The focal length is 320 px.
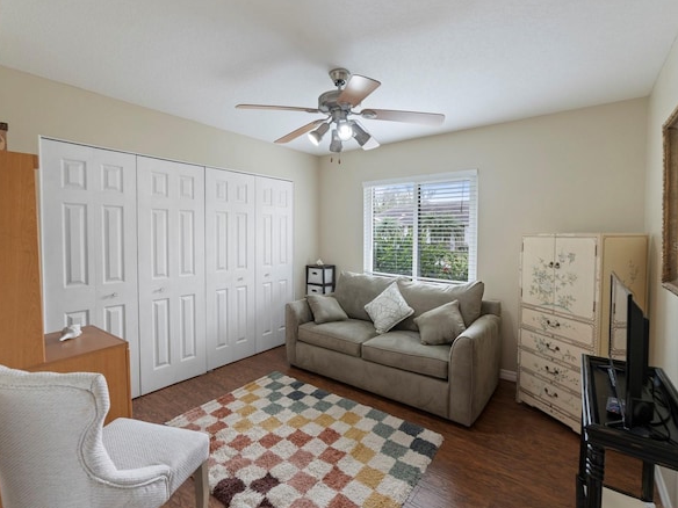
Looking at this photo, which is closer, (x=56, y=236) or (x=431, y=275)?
(x=56, y=236)

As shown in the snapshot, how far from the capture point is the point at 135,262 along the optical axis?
112 inches

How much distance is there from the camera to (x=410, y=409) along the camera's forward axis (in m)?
2.65

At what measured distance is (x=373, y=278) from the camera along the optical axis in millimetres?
3686

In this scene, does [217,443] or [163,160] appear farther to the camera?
[163,160]

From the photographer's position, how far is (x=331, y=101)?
6.69ft

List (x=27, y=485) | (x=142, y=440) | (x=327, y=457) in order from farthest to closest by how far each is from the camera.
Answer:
1. (x=327, y=457)
2. (x=142, y=440)
3. (x=27, y=485)

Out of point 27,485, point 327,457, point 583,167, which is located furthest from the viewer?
point 583,167

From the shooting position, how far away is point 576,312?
7.47ft

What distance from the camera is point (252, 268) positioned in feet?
12.5

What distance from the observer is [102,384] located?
3.61 feet

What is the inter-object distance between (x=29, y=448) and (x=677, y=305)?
9.37 feet

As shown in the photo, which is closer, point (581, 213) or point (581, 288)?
point (581, 288)

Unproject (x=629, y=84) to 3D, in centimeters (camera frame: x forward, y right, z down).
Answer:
(225, 215, -126)

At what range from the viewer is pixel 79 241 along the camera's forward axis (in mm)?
2533

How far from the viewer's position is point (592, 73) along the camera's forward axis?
6.95 feet

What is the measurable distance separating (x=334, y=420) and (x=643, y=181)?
314 cm

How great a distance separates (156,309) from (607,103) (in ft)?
14.4

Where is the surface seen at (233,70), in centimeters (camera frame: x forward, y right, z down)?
(216, -72, -127)

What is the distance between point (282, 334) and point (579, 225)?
3505mm

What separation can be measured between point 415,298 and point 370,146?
161cm

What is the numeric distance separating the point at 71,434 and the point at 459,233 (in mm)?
3365

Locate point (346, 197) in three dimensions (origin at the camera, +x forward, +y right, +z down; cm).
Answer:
(435, 11, -79)
